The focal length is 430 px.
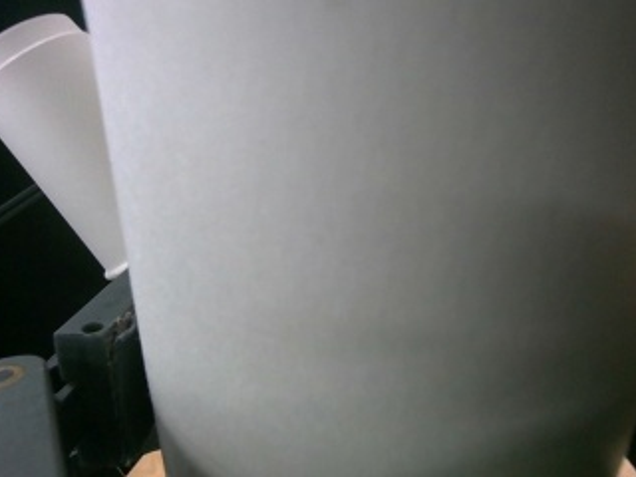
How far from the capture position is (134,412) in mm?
71

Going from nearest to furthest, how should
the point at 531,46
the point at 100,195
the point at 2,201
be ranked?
1. the point at 531,46
2. the point at 100,195
3. the point at 2,201

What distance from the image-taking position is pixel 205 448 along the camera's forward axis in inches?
2.48

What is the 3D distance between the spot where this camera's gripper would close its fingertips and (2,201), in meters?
1.326

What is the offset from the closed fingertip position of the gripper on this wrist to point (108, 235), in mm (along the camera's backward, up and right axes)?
(-102, 8, -115)

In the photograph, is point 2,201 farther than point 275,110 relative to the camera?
Yes

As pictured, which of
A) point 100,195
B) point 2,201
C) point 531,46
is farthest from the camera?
point 2,201

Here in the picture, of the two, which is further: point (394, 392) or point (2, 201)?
point (2, 201)

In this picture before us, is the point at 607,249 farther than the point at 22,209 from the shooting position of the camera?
No

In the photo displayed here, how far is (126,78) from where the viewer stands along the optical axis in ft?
0.159

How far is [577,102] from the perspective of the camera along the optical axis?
0.040 m

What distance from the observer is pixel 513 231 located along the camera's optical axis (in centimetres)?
4.4

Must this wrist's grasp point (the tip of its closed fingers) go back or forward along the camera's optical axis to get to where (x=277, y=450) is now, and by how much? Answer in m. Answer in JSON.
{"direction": "back", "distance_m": 0.054}

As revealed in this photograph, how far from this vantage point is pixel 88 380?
0.066 meters

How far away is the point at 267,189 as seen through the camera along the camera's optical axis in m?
0.045

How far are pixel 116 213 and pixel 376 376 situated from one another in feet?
0.630

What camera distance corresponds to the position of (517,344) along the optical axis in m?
0.049

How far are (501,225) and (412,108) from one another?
15mm

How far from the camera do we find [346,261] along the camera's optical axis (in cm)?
4.7

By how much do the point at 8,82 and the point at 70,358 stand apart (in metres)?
0.184

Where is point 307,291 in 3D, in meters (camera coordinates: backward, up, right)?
(-0.049, -0.006, -0.001)

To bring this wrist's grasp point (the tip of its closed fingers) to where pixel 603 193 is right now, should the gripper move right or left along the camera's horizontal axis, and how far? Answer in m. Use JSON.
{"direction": "right", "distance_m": 0.017}

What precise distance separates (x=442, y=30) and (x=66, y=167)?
21.0 centimetres

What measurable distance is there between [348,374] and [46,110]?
206 mm

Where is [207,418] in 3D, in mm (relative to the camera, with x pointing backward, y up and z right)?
(-61, -25, -15)

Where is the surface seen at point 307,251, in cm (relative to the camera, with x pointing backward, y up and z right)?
(-4.7, -0.1, -0.1)
